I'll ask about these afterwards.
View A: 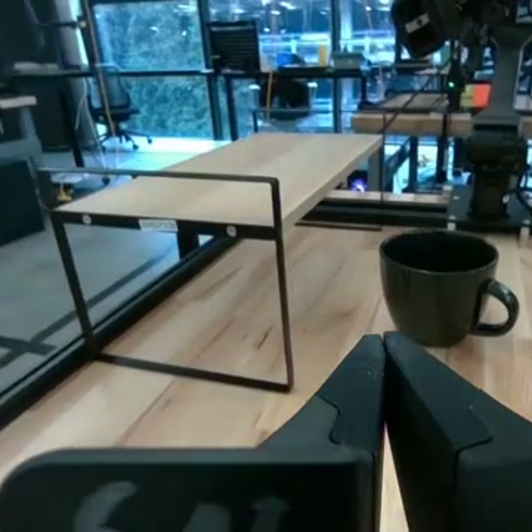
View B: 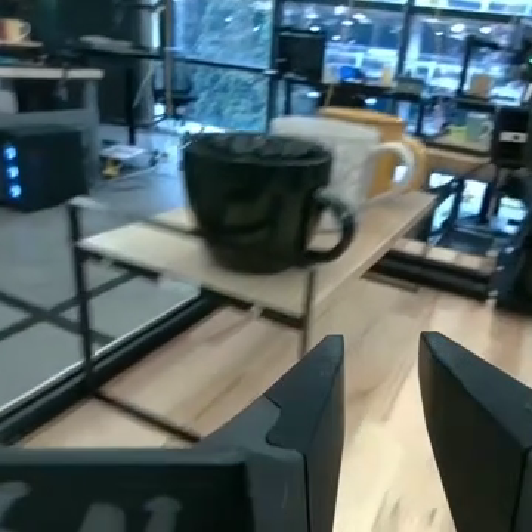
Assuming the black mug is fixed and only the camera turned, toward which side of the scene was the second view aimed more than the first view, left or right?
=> right
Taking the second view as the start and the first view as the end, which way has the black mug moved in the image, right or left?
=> right
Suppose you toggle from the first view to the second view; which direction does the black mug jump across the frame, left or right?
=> left
